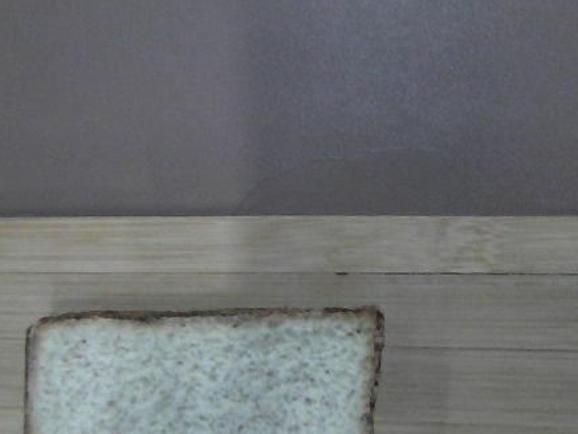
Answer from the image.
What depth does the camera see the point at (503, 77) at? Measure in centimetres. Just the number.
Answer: 21.9
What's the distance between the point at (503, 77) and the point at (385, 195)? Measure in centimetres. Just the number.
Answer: 5.9
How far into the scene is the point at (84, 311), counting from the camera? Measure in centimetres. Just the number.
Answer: 20.3
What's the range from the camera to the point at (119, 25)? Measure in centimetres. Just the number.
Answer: 24.4
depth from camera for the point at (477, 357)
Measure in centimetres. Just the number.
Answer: 18.3
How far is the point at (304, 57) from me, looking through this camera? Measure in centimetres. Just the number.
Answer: 23.1
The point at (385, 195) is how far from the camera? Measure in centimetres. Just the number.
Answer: 21.5
